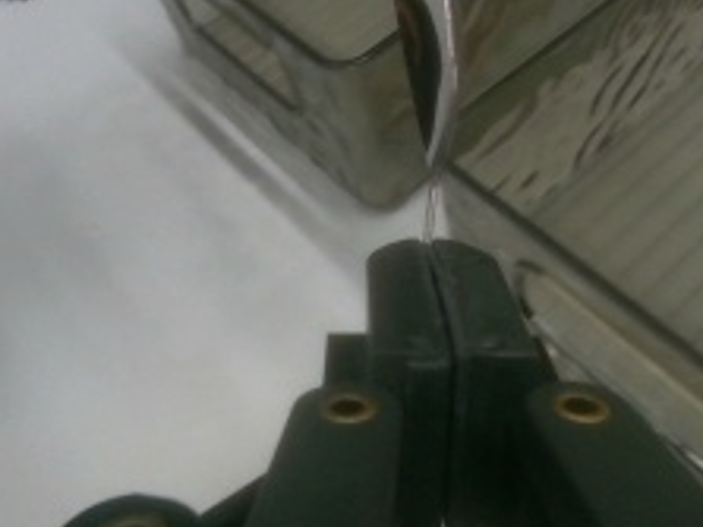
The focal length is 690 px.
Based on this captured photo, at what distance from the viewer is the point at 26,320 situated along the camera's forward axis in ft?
0.85

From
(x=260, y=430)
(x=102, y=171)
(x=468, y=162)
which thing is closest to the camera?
(x=468, y=162)

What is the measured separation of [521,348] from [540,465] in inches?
0.63

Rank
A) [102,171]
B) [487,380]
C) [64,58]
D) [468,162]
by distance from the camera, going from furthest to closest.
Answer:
[64,58] → [102,171] → [468,162] → [487,380]

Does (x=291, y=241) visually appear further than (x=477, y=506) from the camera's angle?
Yes

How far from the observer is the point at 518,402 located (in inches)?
2.93

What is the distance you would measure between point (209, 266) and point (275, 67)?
0.253 ft

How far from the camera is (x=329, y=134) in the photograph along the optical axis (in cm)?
23.4

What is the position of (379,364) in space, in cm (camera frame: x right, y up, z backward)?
(0.3, -1.2, -7.9)

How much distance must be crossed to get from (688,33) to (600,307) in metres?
0.14

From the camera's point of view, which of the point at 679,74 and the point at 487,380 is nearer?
the point at 487,380

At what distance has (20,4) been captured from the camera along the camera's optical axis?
365 mm

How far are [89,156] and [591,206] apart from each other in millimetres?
209

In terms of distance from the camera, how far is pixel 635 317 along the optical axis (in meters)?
0.14

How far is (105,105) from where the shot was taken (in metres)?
0.31

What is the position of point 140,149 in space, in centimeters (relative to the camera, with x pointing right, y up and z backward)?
(-9.1, 4.9, -29.6)

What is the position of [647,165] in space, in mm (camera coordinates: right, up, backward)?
(108, 36, -246)

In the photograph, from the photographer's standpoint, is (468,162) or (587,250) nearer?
(468,162)

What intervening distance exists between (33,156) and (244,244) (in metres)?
0.12

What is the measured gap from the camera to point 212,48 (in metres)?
0.28

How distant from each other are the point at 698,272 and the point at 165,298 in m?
0.19

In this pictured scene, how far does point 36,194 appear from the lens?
292mm

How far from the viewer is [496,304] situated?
9.0cm
